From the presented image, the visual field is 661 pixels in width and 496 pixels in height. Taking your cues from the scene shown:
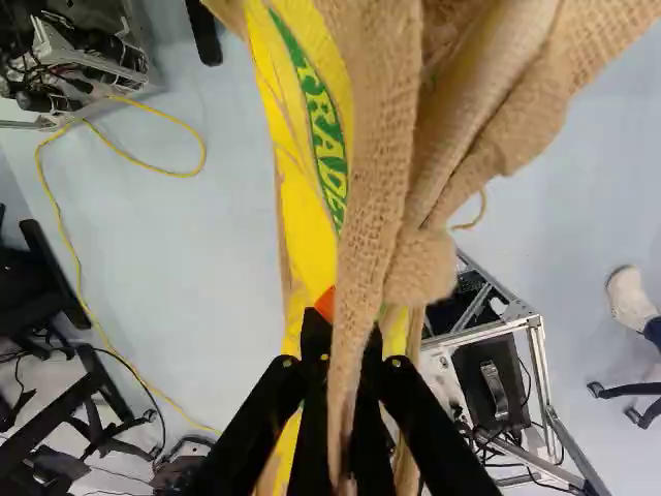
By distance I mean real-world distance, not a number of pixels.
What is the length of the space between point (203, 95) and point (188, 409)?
5.413 ft

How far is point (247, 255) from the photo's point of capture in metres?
1.08

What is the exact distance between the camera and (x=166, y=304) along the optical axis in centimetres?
120.7

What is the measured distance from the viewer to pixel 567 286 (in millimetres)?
999

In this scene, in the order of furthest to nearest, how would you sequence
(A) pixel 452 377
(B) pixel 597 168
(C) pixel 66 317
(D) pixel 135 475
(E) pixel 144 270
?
(D) pixel 135 475
(C) pixel 66 317
(E) pixel 144 270
(B) pixel 597 168
(A) pixel 452 377

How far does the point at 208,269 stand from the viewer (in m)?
1.12

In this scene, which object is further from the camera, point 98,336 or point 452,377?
point 98,336

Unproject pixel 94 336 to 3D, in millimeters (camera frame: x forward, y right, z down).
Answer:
(1317, -1342, 429)

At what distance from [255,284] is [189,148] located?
0.60 m

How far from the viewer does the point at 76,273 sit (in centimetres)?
119.2

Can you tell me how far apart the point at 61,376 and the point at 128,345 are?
0.51m

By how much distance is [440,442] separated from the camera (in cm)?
9.0

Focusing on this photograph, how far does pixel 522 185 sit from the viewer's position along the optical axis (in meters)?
0.89

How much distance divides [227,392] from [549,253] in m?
1.70

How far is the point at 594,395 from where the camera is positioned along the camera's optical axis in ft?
3.74

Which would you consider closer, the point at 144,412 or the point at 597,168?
the point at 597,168

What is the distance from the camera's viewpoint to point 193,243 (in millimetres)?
1083

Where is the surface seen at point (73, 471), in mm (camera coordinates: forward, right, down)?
(1158, -1347, 1082)

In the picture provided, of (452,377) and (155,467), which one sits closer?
(452,377)

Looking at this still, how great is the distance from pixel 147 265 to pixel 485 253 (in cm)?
149.1

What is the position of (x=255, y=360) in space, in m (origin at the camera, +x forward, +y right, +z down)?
(1.278, -0.438, 0.530)

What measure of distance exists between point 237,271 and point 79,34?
862mm

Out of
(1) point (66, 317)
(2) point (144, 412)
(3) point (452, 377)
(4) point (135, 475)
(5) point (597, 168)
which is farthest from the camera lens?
(4) point (135, 475)
